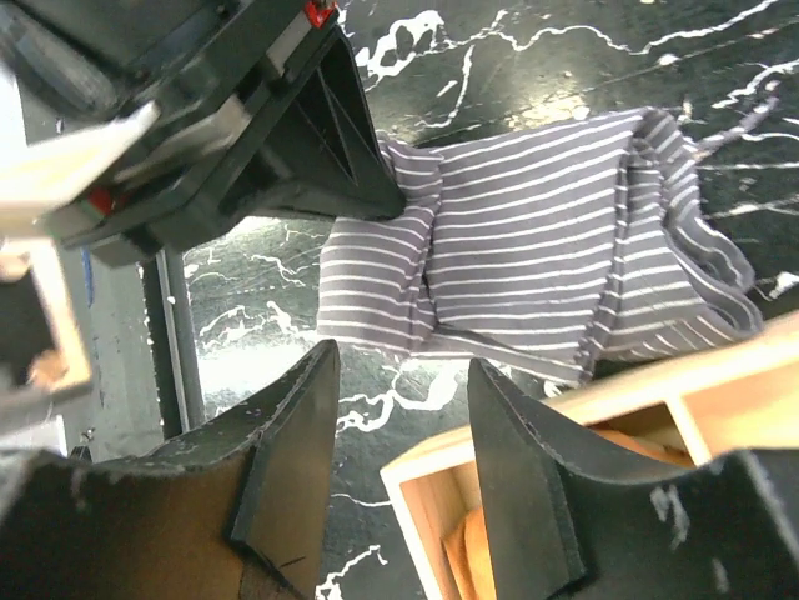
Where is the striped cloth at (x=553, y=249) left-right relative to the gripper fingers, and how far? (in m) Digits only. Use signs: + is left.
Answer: -0.064
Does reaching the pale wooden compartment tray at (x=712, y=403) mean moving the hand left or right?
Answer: right
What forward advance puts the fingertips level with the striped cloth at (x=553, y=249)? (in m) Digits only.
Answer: 0.067
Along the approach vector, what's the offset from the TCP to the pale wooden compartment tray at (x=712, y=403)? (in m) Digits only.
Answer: 0.008
